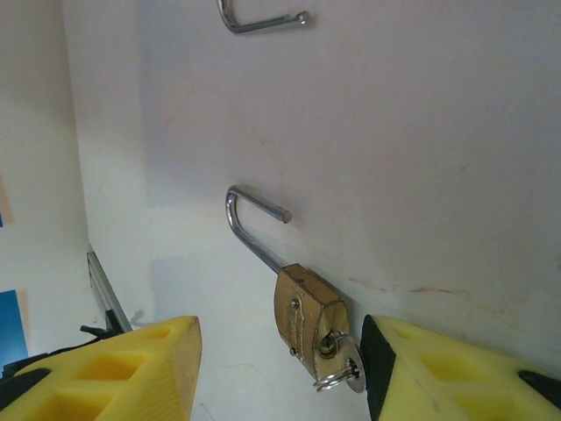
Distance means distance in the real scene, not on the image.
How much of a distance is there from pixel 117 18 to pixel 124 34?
2.1 centimetres

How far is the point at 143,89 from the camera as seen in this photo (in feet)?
0.824

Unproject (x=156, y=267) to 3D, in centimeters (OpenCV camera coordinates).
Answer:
(-10.1, 4.8, 28.5)

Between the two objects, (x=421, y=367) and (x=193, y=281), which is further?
(x=193, y=281)

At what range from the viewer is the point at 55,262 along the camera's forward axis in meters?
0.657

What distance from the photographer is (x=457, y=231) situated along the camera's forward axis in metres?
0.077

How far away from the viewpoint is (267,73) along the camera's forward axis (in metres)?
0.126

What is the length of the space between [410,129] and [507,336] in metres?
0.050

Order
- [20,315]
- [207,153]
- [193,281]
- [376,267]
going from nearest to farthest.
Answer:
[376,267], [207,153], [193,281], [20,315]

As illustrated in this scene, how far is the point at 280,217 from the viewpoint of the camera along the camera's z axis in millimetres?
129

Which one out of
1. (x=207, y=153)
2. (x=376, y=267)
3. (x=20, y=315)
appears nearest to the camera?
(x=376, y=267)

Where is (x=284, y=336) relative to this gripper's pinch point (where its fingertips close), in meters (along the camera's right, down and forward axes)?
(0.001, 0.009, 0.024)

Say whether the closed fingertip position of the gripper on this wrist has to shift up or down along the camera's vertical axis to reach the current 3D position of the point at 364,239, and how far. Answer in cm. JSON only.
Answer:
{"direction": "up", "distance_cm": 2.5}

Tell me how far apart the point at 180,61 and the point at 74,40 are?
0.406 meters

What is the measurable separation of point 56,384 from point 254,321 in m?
0.106

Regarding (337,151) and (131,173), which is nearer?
(337,151)

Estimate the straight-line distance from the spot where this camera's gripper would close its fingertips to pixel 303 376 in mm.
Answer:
51

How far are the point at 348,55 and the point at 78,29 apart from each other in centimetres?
48.4

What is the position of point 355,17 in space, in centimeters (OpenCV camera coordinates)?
(2.0, -5.2, 9.1)

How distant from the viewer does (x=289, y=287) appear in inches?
4.45

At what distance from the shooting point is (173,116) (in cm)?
20.8

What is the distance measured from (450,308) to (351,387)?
0.037 meters

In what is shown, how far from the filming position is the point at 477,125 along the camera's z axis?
7.1cm

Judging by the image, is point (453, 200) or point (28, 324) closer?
point (453, 200)

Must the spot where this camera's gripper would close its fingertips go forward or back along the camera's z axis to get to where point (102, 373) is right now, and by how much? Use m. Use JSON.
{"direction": "back", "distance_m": 0.023}

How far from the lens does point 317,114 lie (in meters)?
0.108

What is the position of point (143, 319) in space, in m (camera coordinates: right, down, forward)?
(-0.140, 0.113, 0.353)
